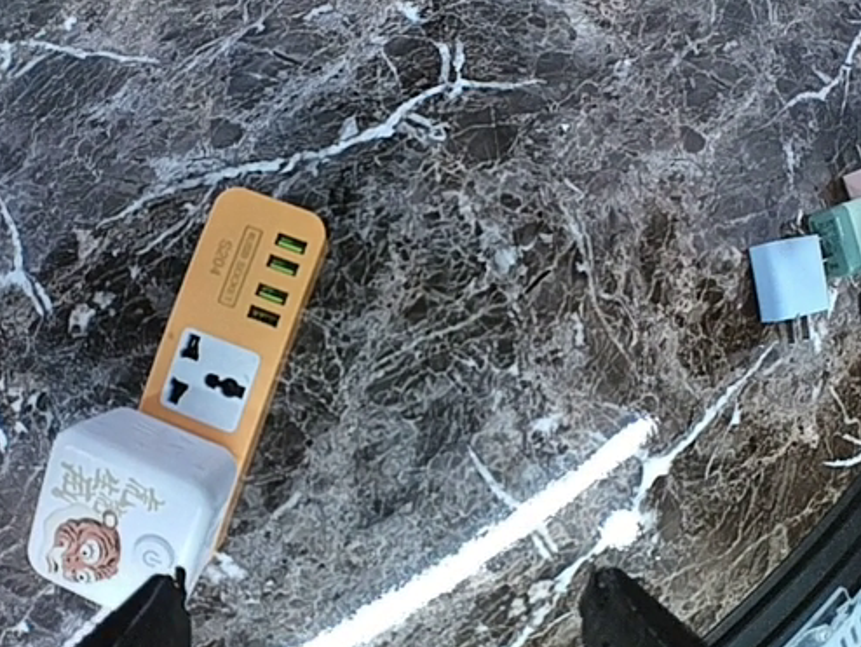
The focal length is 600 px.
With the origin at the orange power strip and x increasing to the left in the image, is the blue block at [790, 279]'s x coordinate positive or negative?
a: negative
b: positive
a

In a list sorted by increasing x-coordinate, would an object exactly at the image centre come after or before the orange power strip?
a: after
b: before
a

